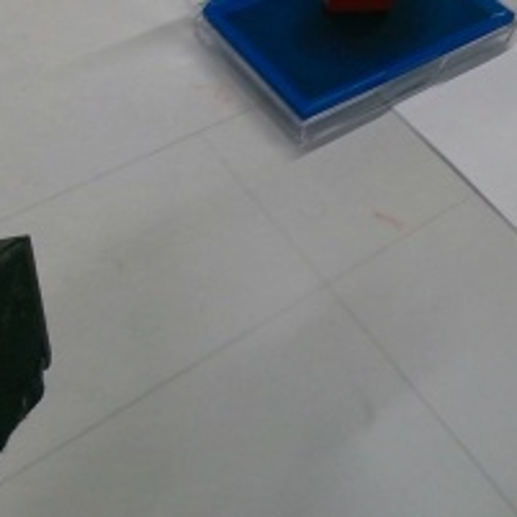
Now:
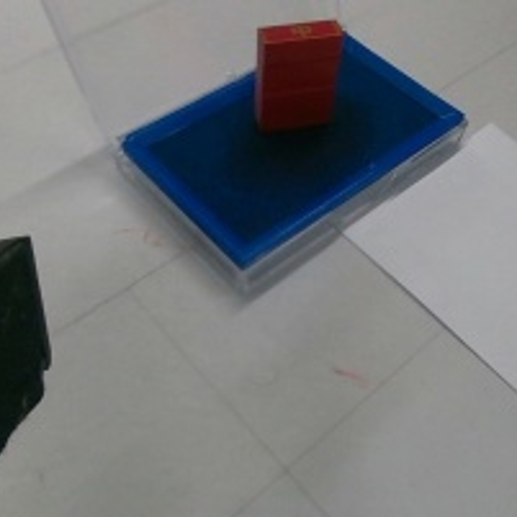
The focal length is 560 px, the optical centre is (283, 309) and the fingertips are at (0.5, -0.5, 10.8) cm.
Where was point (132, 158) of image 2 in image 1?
[211, 22]
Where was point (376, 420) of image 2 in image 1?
[409, 256]
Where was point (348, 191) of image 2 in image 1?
[402, 66]
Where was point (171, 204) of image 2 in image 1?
[242, 63]
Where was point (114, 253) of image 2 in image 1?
[188, 103]
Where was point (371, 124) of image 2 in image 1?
[427, 16]
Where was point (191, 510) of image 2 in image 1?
[242, 305]
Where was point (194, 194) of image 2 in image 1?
[264, 55]
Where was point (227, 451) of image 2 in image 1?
[277, 264]
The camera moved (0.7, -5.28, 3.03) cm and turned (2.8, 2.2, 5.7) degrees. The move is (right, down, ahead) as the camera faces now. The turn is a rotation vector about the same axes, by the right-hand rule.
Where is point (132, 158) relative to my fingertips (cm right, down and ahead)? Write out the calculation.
Same point in image 1: (211, 22)
Lens distortion: small
Without the rotation = (211, 22) rotated by (-2.8, -2.2, -5.7) degrees = (165, 63)
Parallax in y = 63 − 158 = -95 px
Pixels from centre = 63 − 309 = -246 px
Depth = (focal length × move down − pixels from centre × move ahead) / parallax = (560 × (-5.28) − (-246) × 3.03) / (-95) = (-2956.8 − (-745.38)) / (-95) = -2211.42 / (-95) = 23.3 cm
Right of the camera = (x − centre x) × depth / focal length = (132 − 283) × 23.3 / 560 = -6.3 cm
Down from the camera = (y − centre y) × depth / focal length = (158 − 309) × 23.3 / 560 = -6.3 cm
Offset = (right, down, depth) − fingertips = (-6.3, -6.3, 23.3) − (0.5, -0.5, 10.8) = (-6.8, -5.8, 12.5) cm
Between the fingers? no
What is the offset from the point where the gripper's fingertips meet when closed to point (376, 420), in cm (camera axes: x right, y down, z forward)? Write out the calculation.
Same point in image 1: (409, 256)
Lens distortion: small
Without the rotation = (409, 256) rotated by (-2.8, -2.2, -5.7) degrees = (382, 273)
Parallax in y = 273 − 420 = -147 px
Pixels from centre = 273 − 309 = -36 px
Depth = (focal length × move down − pixels from centre × move ahead) / parallax = (560 × (-5.28) − (-36) × 3.03) / (-147) = (-2956.8 − (-109.08)) / (-147) = -2847.72 / (-147) = 19.4 cm
Right of the camera = (x − centre x) × depth / focal length = (376 − 283) × 19.4 / 560 = 3.2 cm
Down from the camera = (y − centre y) × depth / focal length = (420 − 309) × 19.4 / 560 = 3.8 cm
Offset = (right, down, depth) − fingertips = (3.2, 3.8, 19.4) − (0.5, -0.5, 10.8) = (2.7, 4.3, 8.6) cm
Between the fingers? no
